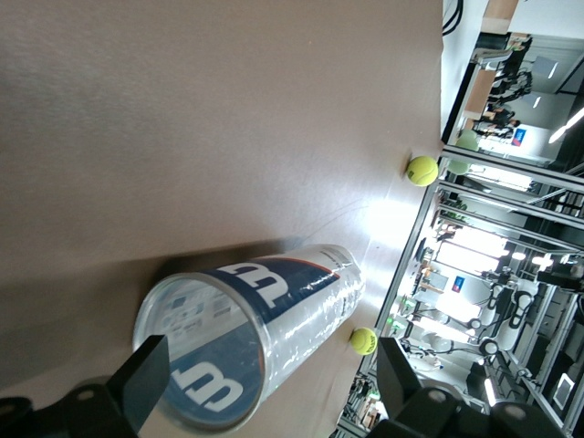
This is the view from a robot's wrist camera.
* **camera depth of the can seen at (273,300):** 17.7 cm
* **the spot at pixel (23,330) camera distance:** 12.5 cm
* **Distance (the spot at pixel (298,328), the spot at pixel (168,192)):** 9.5 cm
